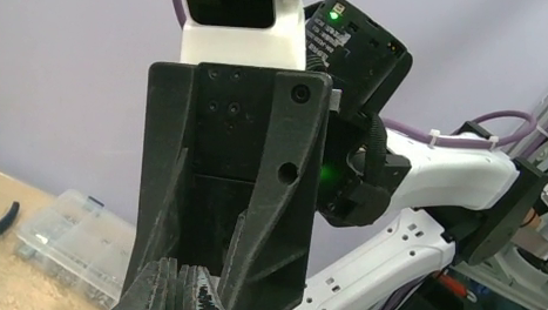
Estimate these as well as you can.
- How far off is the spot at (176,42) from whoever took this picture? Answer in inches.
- Around 27.1 in.
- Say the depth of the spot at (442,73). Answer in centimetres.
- Around 71.4 cm.
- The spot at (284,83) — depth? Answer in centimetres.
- Around 21.2 cm.
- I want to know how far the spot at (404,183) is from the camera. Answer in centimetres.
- Around 41.6 cm.
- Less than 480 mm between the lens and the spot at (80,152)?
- No.
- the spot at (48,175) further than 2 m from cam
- No.
